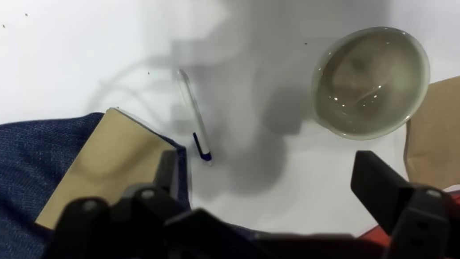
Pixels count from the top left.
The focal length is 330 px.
How far is it from the bowl @ 370,74 over to the pen @ 199,135? A rough figure will do.
Somewhere around 23 centimetres.

Camera distance of the bowl @ 370,74? A rough figure will do.
I'd say 41 centimetres.

Estimate the bowl @ 370,74's real width, not how big it looks in the image. A rough figure will do.
About 13 centimetres.

Compute the depth of the pen @ 199,135 in camera coordinates. A rough figure will do.
Around 44 centimetres.

